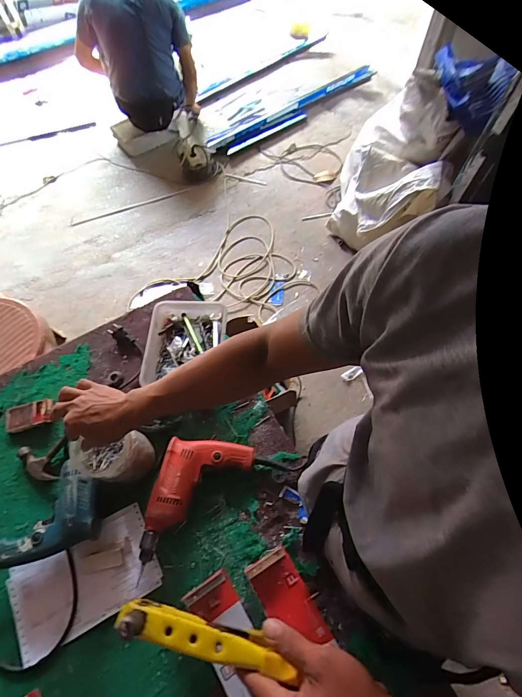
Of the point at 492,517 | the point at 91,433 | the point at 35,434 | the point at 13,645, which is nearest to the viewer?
the point at 492,517

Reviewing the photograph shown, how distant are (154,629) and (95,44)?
2.33 meters

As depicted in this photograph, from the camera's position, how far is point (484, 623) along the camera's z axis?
245 mm

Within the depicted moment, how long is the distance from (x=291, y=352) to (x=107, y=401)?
289 mm

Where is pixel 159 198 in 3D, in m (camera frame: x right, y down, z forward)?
(-0.539, -0.795, 1.934)

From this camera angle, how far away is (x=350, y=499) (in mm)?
406

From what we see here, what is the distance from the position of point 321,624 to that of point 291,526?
0.15 meters

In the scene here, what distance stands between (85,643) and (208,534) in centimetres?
25.2

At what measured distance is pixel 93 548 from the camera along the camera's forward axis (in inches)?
25.58

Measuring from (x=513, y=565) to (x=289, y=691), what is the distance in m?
0.24

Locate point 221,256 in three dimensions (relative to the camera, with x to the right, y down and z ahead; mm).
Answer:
(-192, -445, 1761)

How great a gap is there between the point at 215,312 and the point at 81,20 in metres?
1.72

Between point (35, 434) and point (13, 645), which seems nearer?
point (13, 645)

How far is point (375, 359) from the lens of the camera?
29.7 cm

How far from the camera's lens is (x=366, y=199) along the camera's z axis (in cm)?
150.0

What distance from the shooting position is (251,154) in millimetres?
2098

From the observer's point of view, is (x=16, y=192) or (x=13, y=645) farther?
(x=16, y=192)

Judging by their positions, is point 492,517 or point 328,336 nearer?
point 492,517

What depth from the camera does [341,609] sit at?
2.038ft

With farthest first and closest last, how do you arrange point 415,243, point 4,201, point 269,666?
point 4,201
point 269,666
point 415,243

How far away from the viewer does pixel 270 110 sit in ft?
7.76

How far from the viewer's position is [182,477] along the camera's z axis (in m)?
0.66

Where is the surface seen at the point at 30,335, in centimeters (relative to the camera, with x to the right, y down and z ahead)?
(-71.2, -3.9, 112.3)
